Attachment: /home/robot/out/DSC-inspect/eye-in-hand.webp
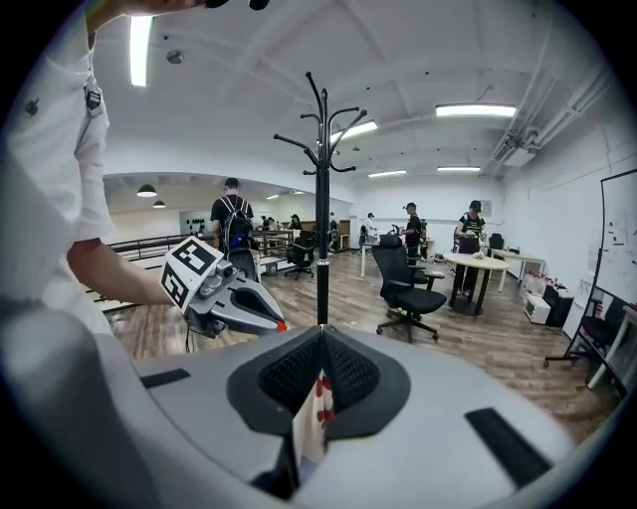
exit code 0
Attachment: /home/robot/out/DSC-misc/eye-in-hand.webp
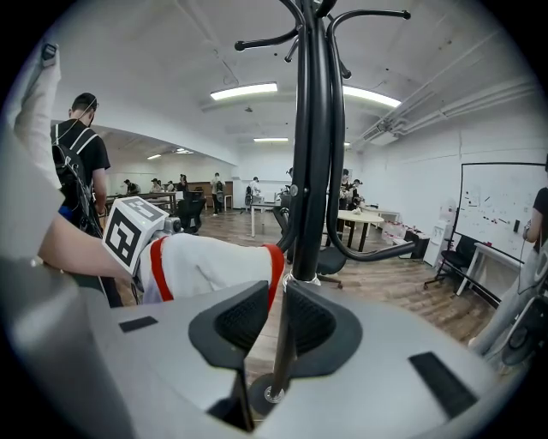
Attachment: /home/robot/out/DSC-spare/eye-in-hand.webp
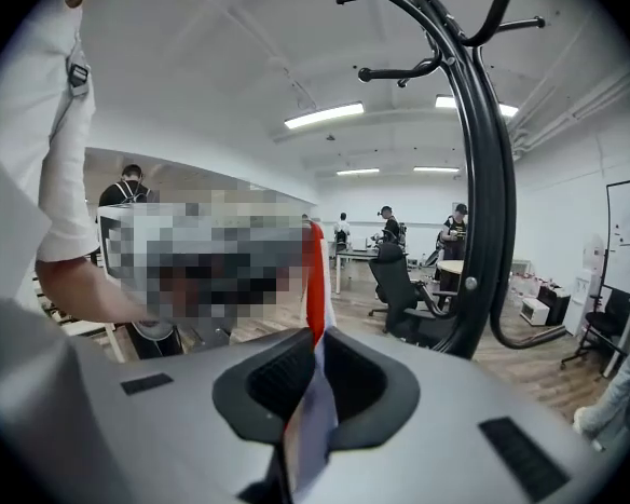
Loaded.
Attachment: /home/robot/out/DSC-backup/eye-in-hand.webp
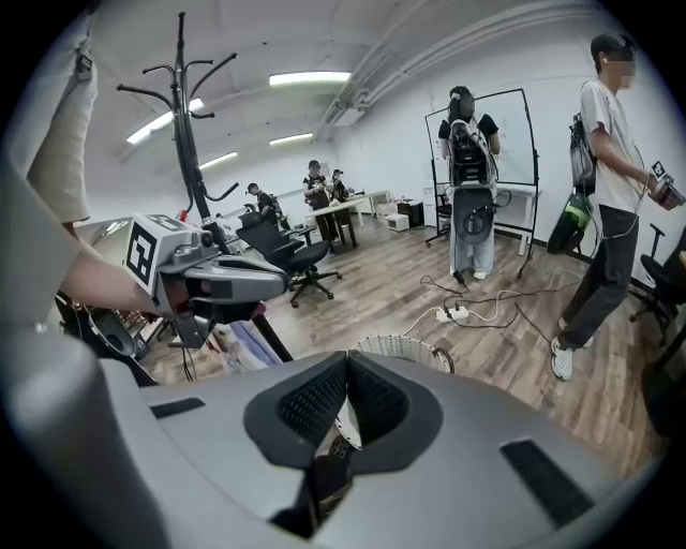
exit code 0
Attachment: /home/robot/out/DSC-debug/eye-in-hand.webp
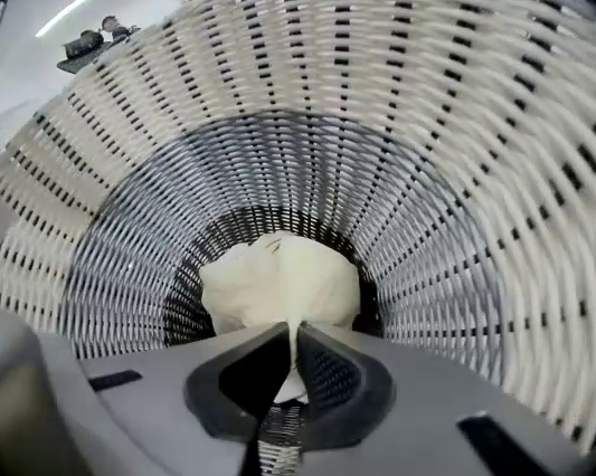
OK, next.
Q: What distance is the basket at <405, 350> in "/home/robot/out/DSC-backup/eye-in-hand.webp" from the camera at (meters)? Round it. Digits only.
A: 0.6
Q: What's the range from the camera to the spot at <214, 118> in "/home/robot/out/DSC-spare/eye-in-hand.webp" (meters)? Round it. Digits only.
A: 2.1
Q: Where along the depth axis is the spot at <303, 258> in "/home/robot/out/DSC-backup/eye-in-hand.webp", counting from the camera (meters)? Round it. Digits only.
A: 1.4
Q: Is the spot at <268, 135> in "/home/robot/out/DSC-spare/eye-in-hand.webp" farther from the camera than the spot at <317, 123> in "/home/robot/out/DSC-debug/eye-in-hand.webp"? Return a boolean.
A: True
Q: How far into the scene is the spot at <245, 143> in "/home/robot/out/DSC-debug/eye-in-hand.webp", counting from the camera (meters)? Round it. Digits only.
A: 0.2
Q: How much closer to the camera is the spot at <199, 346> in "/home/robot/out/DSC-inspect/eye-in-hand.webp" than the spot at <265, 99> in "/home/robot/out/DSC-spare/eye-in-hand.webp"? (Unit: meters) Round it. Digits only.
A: 1.2
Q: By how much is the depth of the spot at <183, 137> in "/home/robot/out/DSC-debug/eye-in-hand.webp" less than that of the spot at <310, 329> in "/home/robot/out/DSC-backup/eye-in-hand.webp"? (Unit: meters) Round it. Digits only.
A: 1.1
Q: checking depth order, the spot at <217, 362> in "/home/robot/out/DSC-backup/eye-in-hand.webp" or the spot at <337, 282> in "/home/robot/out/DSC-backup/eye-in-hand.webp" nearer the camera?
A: spot at <217, 362> in "/home/robot/out/DSC-backup/eye-in-hand.webp"
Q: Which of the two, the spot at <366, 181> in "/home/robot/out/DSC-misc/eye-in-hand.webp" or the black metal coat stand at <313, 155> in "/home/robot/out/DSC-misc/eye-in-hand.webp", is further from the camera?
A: spot at <366, 181> in "/home/robot/out/DSC-misc/eye-in-hand.webp"
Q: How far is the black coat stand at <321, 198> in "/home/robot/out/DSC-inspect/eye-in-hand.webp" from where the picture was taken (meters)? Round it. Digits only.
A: 0.6
